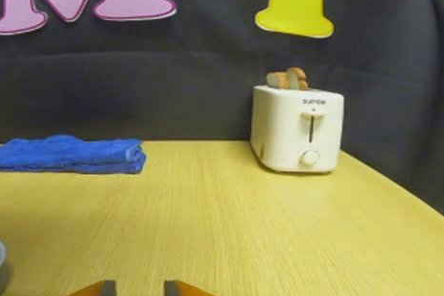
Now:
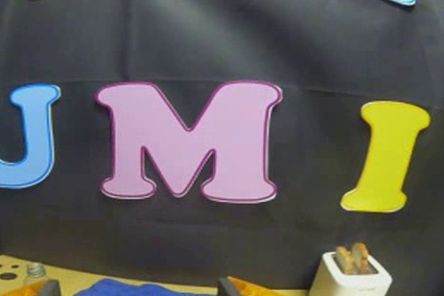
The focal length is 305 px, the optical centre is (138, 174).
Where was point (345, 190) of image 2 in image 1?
[257, 10]
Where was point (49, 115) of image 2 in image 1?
out of view
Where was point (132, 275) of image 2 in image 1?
[40, 126]
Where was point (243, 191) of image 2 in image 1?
[139, 9]
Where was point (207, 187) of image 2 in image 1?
[99, 9]
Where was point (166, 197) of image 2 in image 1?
[58, 25]
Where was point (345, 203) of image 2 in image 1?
[261, 22]
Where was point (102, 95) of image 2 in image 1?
out of view
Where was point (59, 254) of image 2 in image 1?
out of view
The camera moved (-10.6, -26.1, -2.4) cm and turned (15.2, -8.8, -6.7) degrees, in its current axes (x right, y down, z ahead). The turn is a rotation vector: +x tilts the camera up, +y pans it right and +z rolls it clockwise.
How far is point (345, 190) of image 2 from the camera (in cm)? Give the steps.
Same point in image 1: (257, 10)
Lens distortion: too large to triangulate
Estimated depth ≈ 59.3 cm
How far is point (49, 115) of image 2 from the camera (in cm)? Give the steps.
Same point in image 1: out of view, so can't triangulate
Estimated depth ≈ 71.8 cm
